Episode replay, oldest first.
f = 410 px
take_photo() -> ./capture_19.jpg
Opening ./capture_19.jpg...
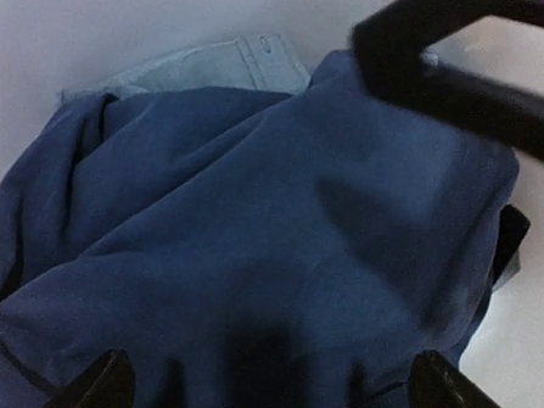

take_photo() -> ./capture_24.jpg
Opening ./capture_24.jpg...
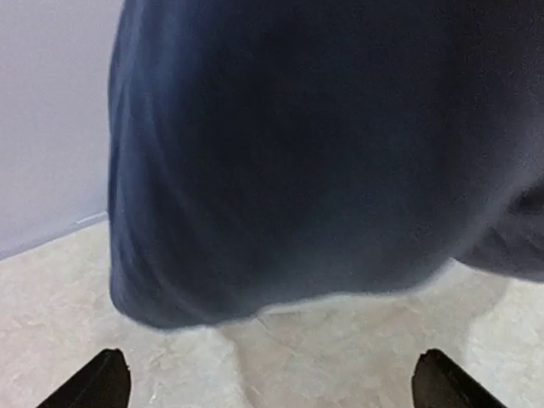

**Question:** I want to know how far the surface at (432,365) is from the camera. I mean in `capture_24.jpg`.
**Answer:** 91mm

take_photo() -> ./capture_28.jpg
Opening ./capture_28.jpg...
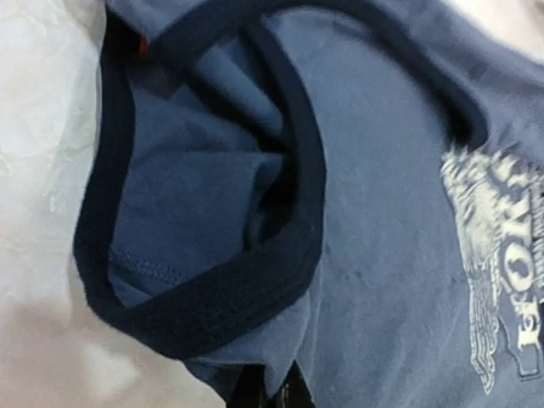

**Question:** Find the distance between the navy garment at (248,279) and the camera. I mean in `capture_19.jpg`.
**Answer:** 147mm

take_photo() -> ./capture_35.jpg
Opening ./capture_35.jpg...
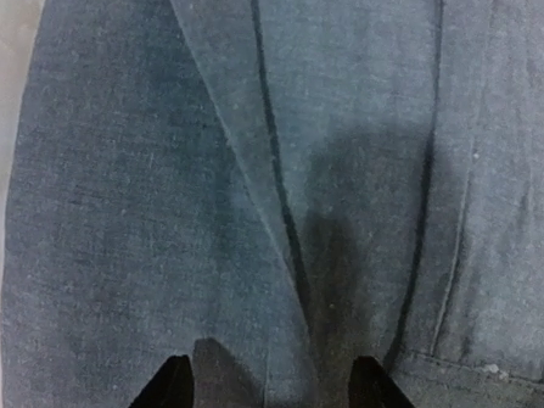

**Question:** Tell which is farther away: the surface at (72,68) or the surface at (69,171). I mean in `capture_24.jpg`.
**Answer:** the surface at (69,171)

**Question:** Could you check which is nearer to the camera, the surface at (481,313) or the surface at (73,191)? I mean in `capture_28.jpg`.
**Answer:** the surface at (73,191)

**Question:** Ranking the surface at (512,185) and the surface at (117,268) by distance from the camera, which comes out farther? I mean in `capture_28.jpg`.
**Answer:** the surface at (512,185)

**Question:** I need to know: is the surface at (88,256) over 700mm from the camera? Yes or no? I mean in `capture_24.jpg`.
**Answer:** no

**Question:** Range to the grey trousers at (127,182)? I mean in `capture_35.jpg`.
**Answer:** 104mm

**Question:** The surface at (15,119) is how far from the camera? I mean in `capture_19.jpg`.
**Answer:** 193mm

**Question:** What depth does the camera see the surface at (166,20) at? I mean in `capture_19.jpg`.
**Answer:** 208mm

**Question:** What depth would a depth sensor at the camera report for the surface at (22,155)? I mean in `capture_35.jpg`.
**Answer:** 104mm

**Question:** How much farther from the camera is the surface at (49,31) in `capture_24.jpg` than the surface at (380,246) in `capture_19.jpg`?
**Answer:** 203mm

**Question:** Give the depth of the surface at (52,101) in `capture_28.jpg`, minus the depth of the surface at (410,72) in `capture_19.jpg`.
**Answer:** 100mm

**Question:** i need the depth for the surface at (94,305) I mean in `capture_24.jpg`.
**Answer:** 424mm

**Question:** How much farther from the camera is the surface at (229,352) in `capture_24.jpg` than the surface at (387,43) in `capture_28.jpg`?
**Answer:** 162mm

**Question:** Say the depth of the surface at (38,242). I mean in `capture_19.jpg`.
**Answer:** 157mm

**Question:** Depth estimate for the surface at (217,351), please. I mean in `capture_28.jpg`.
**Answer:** 98mm

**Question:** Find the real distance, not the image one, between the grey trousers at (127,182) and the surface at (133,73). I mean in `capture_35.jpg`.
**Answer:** 29mm

